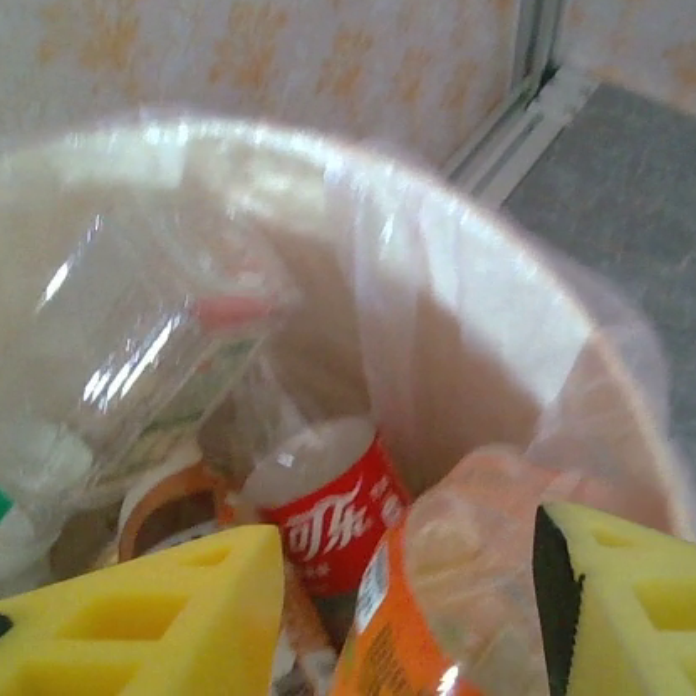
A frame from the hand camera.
the bin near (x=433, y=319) offset from gripper (L/R) = Right 9 millimeters
the red-and-white label depth along approach from the gripper tips = 111 millimeters
the bin distance from lens = 228 millimeters
the red-and-white label lateral displacement relative to the gripper = Left 27 millimeters
